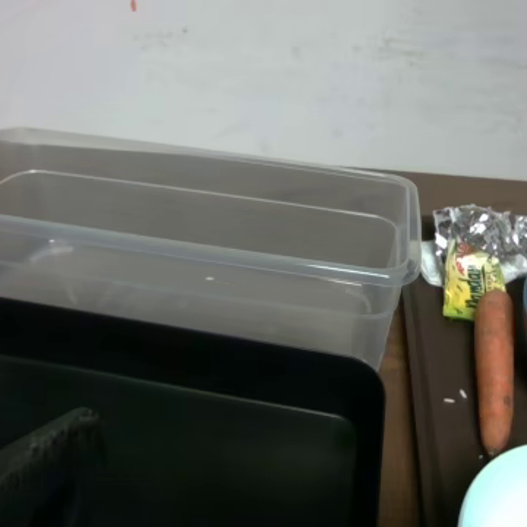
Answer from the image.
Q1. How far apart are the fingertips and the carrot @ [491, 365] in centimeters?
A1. 23

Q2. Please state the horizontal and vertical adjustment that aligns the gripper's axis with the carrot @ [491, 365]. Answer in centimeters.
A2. 10 right and 12 down

